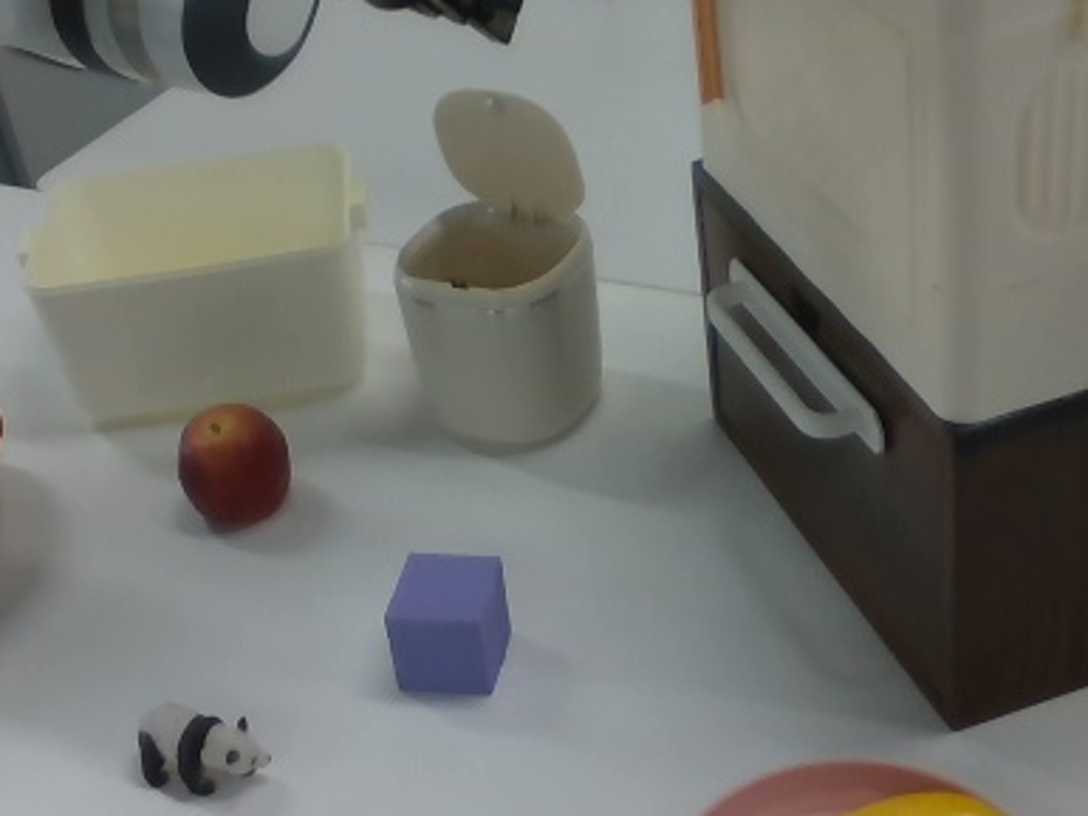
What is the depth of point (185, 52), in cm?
84.4
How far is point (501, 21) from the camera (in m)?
1.072
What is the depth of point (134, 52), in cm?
86.3
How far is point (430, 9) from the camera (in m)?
1.076
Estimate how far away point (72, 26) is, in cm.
87.5
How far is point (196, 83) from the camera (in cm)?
86.3
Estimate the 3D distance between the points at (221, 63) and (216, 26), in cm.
2.1
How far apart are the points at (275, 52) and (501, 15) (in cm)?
22.7
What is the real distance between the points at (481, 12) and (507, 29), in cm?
3.6
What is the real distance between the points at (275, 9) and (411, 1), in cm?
16.5
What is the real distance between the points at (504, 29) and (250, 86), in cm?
27.9
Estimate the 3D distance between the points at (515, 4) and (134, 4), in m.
0.264
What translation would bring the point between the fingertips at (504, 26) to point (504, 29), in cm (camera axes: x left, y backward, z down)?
0.0, 2.0, 0.6
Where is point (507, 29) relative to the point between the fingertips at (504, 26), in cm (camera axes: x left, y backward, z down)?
-0.2, 2.1, 0.6
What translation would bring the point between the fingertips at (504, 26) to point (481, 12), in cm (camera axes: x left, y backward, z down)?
1.3, 5.3, 0.2
